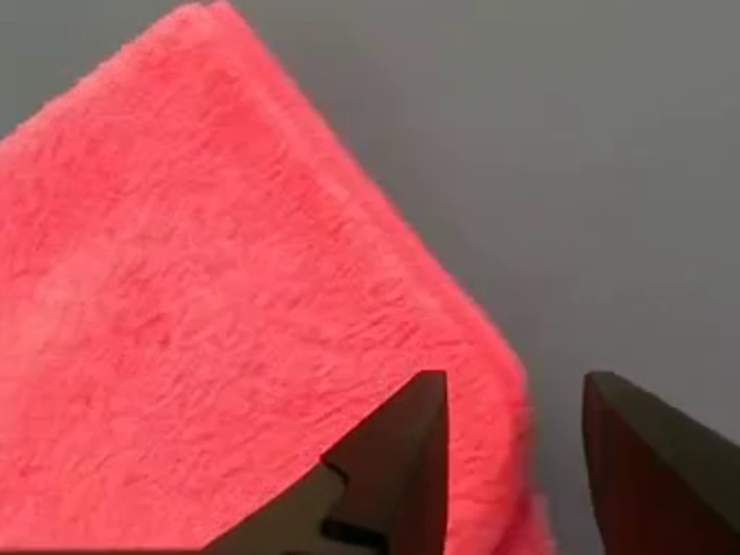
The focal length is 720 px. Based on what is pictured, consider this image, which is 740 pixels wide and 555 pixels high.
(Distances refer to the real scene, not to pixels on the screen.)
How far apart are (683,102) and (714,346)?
0.069 m

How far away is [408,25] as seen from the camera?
0.706 feet

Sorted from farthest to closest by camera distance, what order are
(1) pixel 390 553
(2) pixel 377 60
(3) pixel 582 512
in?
(2) pixel 377 60 → (3) pixel 582 512 → (1) pixel 390 553

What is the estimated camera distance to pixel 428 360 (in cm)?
13.3

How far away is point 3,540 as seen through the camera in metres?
0.145

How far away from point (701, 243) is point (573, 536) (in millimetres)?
75

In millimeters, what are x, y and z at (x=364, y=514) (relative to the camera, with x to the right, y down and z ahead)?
(0, 21, 63)

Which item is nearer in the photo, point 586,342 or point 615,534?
point 615,534

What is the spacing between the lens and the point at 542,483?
0.488ft

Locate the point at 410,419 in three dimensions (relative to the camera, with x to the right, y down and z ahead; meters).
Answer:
(0.005, 0.017, 0.086)

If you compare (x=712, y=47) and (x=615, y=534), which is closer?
(x=615, y=534)

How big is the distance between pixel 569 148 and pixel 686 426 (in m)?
0.117

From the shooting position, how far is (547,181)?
0.182 meters

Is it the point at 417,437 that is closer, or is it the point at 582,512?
the point at 417,437

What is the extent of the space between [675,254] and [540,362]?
42 millimetres

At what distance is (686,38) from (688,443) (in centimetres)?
15.3

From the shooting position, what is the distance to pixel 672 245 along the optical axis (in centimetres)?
16.6

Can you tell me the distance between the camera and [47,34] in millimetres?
244

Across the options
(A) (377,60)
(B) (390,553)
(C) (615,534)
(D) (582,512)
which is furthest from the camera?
(A) (377,60)

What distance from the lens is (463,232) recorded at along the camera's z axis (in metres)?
0.180

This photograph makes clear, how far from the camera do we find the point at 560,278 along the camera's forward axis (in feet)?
0.555

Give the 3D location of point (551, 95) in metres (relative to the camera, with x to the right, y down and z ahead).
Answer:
(0.050, -0.050, 0.193)
